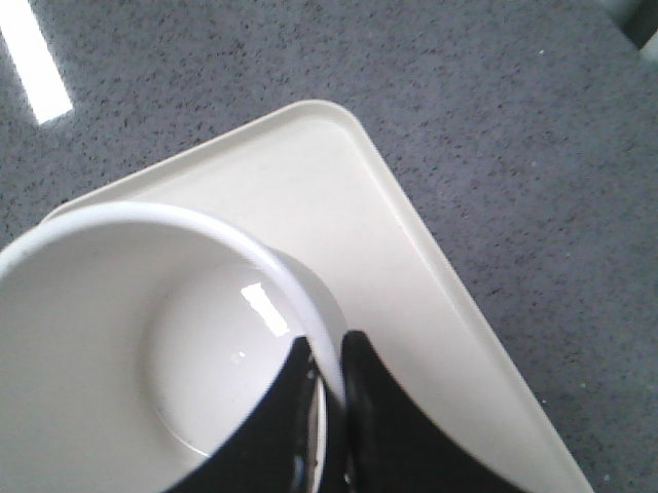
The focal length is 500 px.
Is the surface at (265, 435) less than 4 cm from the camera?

no

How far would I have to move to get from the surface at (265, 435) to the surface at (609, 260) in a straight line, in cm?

approx 29.9 cm

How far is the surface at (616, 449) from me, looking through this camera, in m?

0.277 m or so.

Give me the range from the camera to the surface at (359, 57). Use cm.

Somewhere near 36.1 cm.

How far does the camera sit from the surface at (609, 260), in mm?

About 312 mm.

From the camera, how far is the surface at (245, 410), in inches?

I'd estimate 7.1 in.

